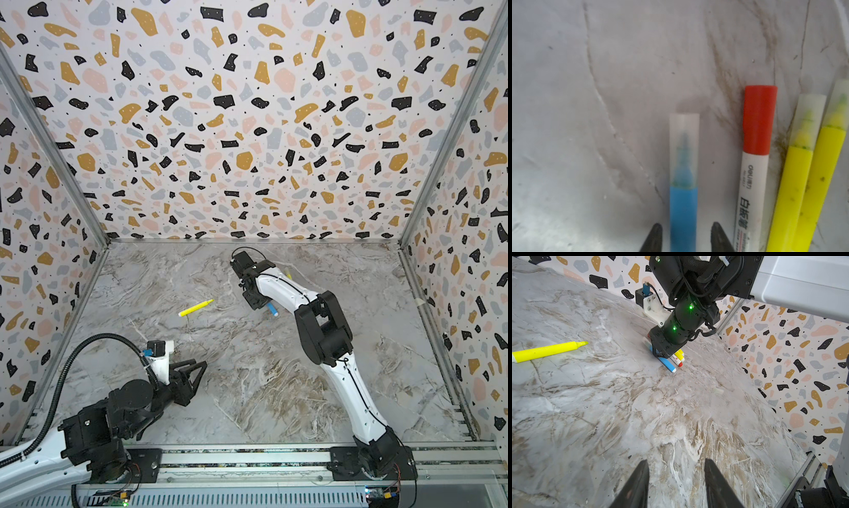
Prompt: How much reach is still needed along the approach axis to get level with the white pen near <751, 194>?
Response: 17 mm

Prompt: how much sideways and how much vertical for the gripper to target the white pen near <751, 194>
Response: right by 41 mm, up by 8 mm

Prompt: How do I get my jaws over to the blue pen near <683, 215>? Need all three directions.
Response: left by 1 mm, up by 10 mm, forward by 2 mm

